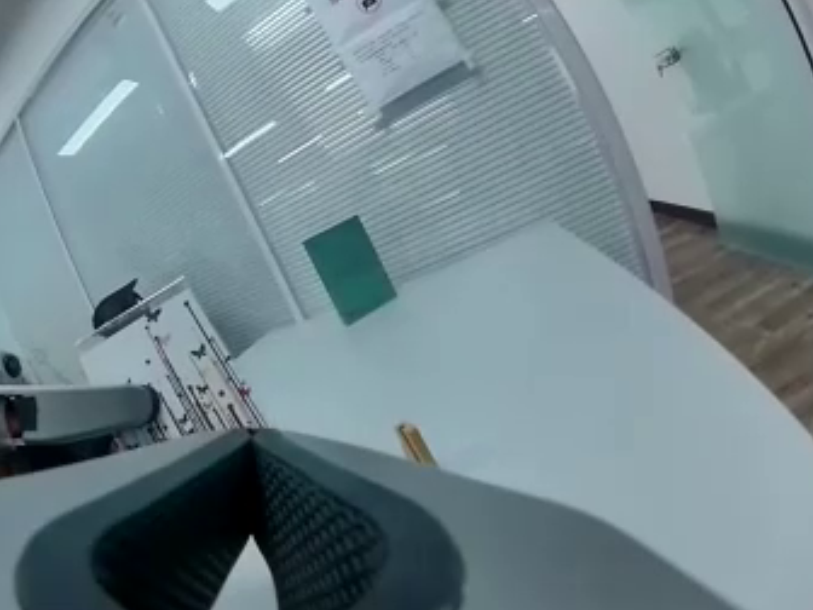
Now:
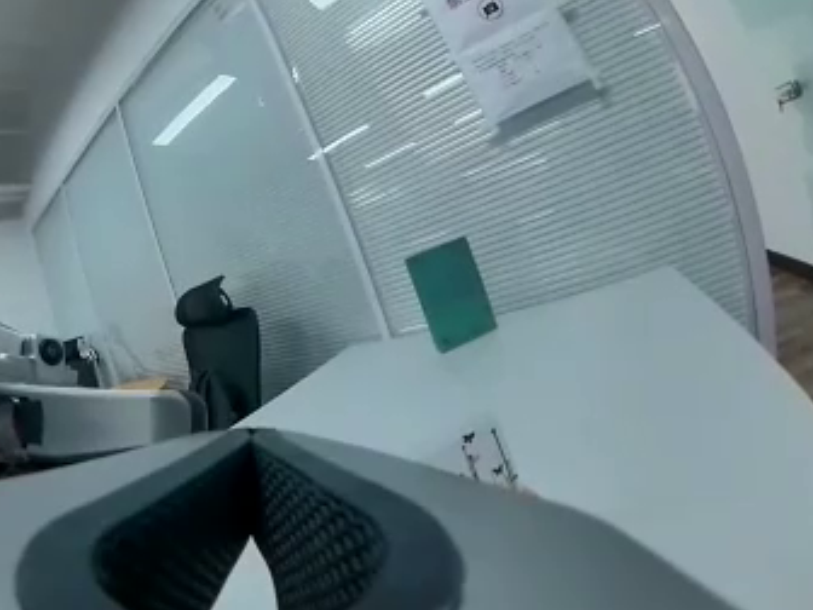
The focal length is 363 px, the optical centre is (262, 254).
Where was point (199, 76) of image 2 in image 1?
[99, 84]
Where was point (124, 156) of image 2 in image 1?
[28, 170]
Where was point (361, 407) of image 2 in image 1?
[275, 386]
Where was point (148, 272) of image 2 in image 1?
[62, 285]
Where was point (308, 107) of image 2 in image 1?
[206, 111]
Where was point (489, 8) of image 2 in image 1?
[368, 1]
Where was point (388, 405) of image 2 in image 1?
[299, 379]
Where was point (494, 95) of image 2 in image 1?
[375, 83]
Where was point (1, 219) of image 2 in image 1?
out of view
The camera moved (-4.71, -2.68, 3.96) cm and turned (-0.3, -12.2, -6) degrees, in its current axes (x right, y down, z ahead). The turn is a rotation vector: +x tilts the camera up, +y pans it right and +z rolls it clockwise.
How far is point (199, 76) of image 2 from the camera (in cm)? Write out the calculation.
Same point in image 1: (99, 84)
Lens distortion: too large to triangulate
Estimated depth: about 162.3 cm
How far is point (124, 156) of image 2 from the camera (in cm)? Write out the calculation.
Same point in image 1: (28, 170)
Lens distortion: too large to triangulate
Estimated depth: about 212.7 cm
